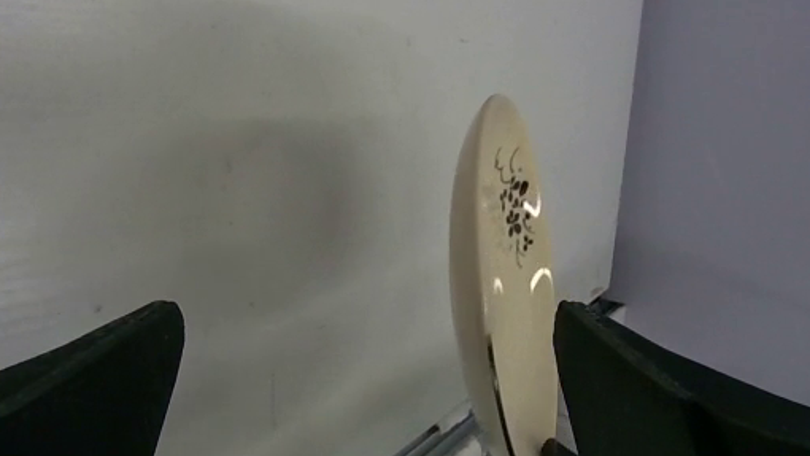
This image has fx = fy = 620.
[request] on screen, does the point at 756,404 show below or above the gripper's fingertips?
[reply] The point at 756,404 appears below the gripper's fingertips in the camera image.
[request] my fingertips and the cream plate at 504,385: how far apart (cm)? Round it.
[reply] From the end effector fingertips to the cream plate at 504,385 it is 7cm.
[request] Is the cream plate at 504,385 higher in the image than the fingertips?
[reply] No.
